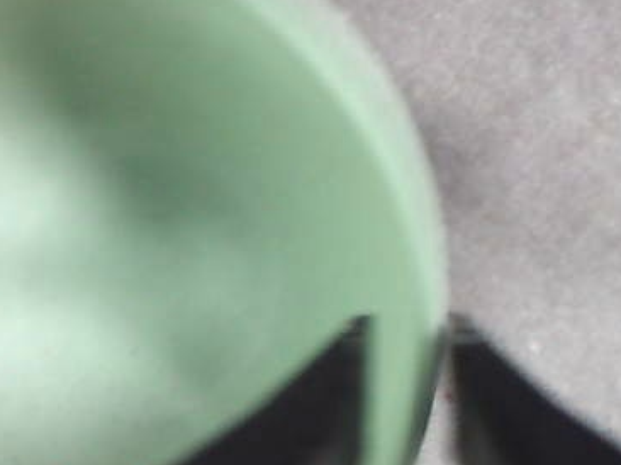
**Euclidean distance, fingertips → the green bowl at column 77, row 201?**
10.1 cm

